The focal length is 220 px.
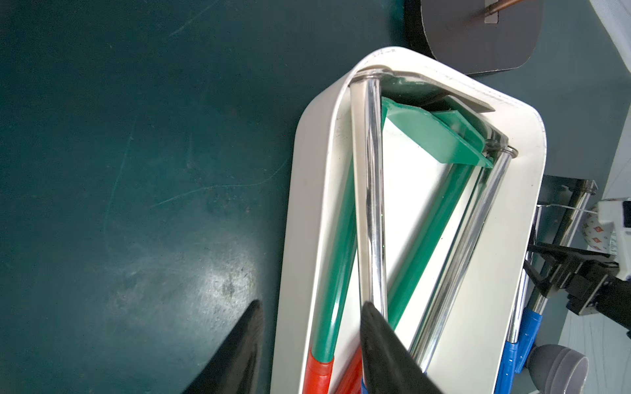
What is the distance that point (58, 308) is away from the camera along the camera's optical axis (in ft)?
0.46

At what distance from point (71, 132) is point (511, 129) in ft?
1.16

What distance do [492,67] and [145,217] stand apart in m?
0.38

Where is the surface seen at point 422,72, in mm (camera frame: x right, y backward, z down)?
(78, -155, -78)

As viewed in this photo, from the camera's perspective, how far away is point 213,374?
0.197 feet

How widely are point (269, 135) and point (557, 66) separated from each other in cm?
48.8

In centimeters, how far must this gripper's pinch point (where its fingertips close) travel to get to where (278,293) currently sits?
12.1

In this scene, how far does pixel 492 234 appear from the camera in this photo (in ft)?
0.83

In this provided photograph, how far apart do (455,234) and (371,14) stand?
0.736ft

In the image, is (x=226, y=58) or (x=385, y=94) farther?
(x=385, y=94)

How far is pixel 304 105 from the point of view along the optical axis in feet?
0.62

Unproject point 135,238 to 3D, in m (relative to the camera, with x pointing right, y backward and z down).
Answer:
(-0.123, -0.154, 0.031)

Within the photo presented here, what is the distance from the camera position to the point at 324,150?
0.418 ft

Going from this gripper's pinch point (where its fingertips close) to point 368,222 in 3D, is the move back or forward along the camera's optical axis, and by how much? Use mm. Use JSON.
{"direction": "forward", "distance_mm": 69}

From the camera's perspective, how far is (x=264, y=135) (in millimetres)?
180

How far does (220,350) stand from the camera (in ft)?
0.22

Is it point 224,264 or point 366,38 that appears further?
point 366,38

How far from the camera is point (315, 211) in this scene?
0.13 meters

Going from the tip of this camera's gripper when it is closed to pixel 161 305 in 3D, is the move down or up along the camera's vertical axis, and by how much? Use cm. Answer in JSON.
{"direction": "down", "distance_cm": 3.1}

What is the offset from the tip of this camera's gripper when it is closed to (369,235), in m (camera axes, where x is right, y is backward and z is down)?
(0.043, -0.069, -0.019)

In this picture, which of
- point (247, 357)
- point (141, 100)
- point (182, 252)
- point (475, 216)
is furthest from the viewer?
point (475, 216)

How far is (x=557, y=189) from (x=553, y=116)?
0.14 m

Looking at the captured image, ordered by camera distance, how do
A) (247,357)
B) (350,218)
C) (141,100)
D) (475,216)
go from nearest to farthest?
(247,357)
(141,100)
(350,218)
(475,216)

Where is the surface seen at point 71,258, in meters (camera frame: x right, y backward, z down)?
(-0.154, -0.141, 0.041)

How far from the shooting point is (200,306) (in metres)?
0.18

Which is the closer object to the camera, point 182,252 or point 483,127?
point 182,252

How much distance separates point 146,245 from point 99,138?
72 mm
